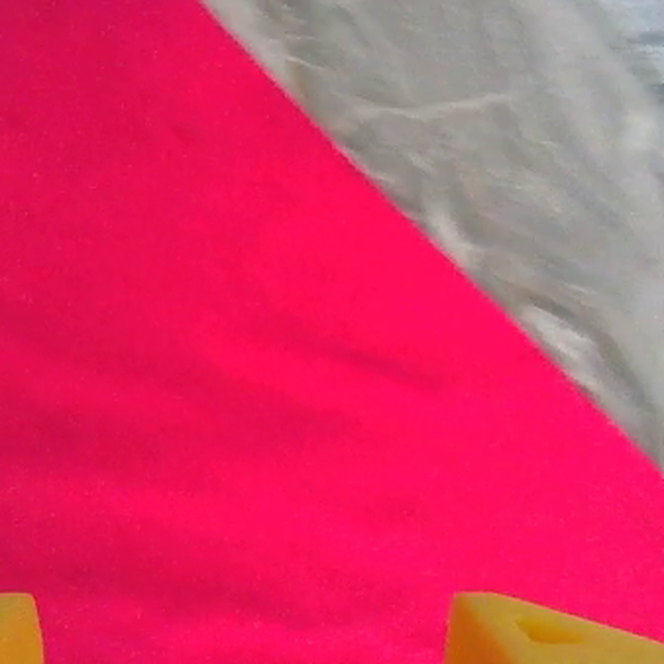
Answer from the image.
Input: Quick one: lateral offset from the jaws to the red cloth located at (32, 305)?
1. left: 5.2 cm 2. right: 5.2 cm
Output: 1
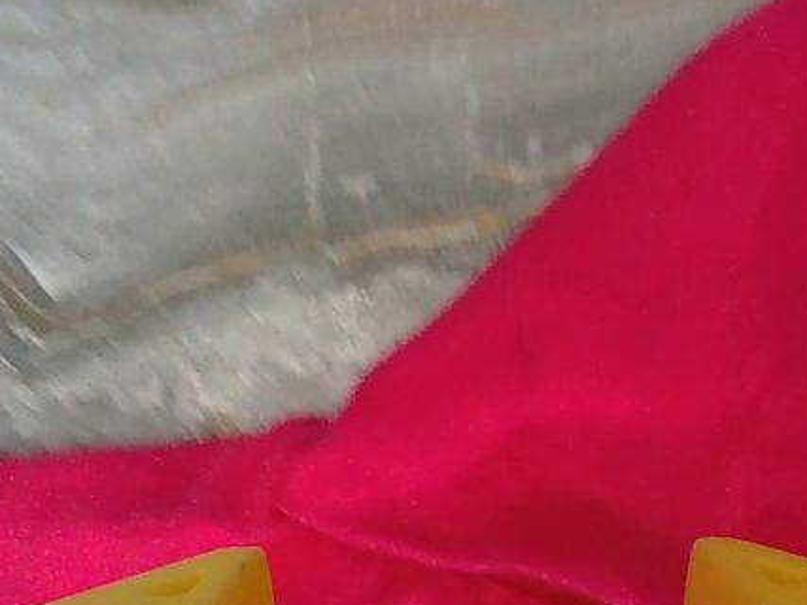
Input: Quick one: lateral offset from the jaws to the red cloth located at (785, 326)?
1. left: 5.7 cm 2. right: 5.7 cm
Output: 2
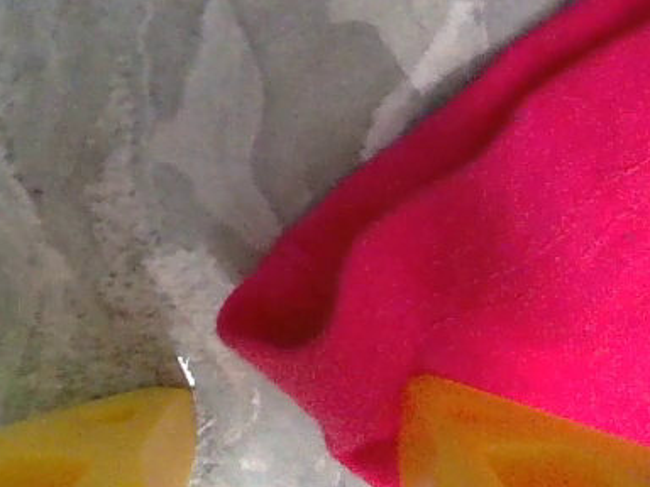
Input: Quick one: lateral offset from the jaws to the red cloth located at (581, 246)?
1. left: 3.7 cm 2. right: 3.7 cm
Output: 2
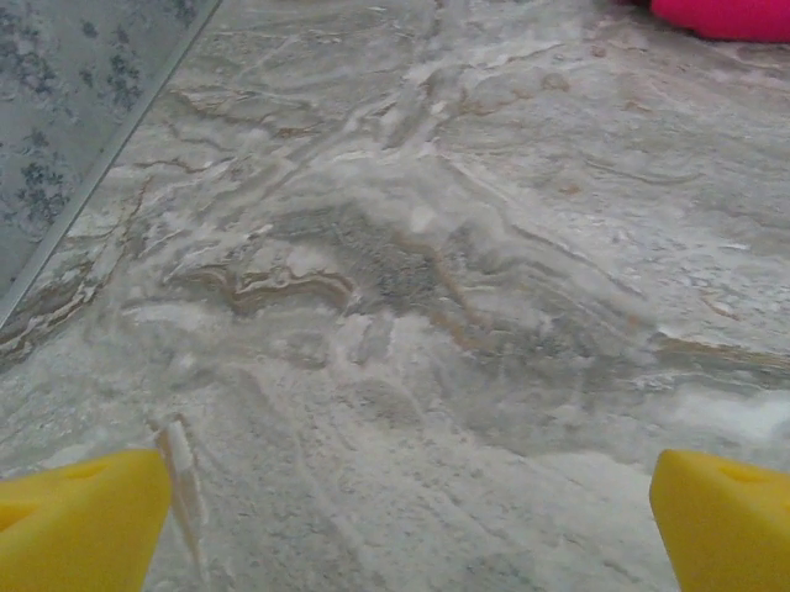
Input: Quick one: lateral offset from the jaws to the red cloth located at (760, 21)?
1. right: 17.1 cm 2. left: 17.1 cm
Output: 1
